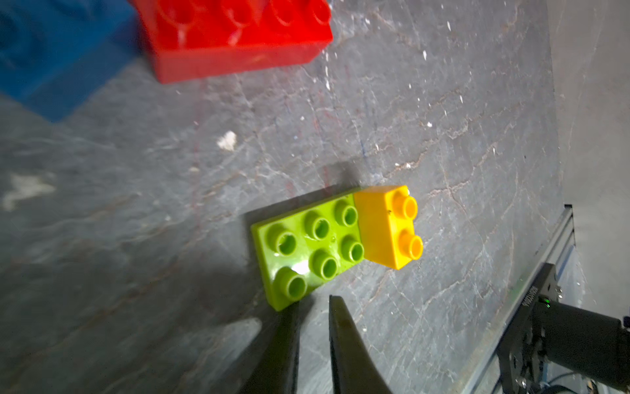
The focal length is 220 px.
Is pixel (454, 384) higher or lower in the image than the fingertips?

Lower

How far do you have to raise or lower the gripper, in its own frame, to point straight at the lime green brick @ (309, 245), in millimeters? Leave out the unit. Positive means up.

29

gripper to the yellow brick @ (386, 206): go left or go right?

right

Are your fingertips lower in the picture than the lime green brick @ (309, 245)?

Yes

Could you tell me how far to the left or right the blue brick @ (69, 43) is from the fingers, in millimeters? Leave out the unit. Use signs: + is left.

53

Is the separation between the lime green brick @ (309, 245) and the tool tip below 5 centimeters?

Yes

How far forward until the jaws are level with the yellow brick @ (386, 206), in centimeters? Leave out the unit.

1.6

